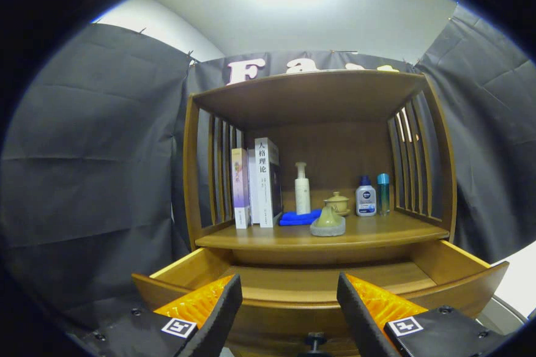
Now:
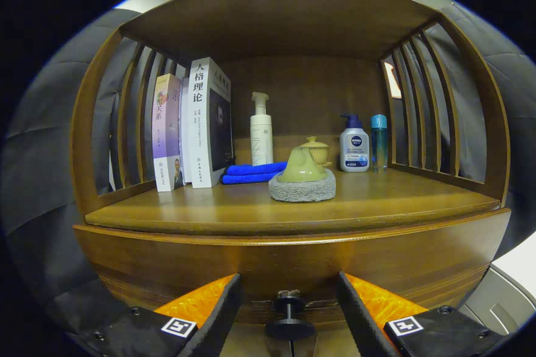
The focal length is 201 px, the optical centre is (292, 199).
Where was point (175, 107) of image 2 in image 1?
[246, 172]
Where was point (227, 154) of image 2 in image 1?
[279, 204]
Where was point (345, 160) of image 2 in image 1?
[359, 208]
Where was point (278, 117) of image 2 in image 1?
[313, 176]
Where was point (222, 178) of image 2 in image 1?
[279, 222]
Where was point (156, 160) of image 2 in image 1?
[237, 209]
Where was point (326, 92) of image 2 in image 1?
[347, 154]
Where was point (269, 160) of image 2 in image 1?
[308, 210]
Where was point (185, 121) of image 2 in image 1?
[254, 183]
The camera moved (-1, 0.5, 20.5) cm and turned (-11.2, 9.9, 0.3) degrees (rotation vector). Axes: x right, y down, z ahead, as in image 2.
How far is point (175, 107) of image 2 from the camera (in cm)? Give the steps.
In image 1: (246, 172)
Lens distortion: too large to triangulate
Estimated depth: about 26.6 cm
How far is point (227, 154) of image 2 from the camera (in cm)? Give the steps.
In image 1: (279, 204)
Lens distortion: too large to triangulate
Estimated depth: about 39.0 cm
